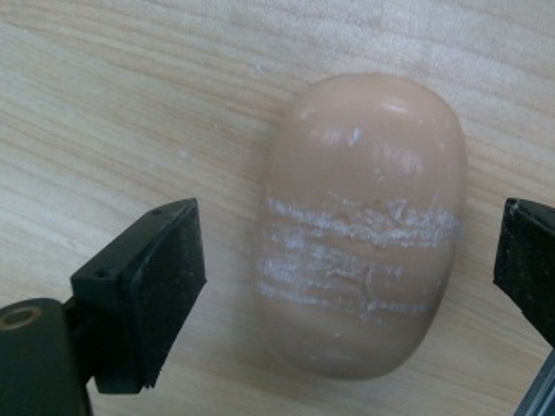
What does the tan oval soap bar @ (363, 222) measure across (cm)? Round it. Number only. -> 5
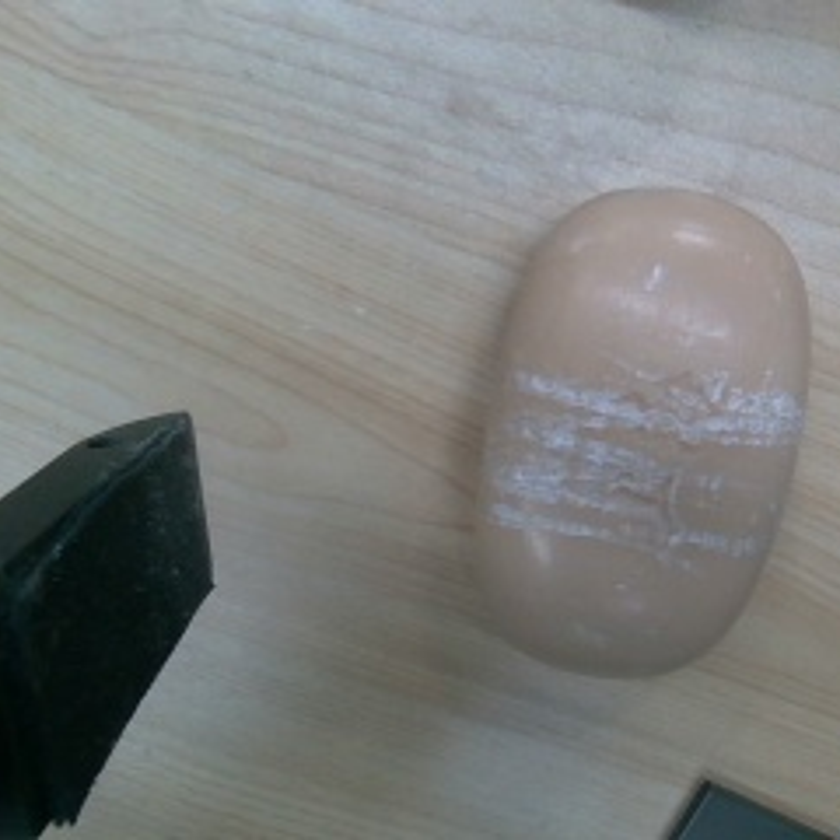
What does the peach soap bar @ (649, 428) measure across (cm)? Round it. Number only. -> 6
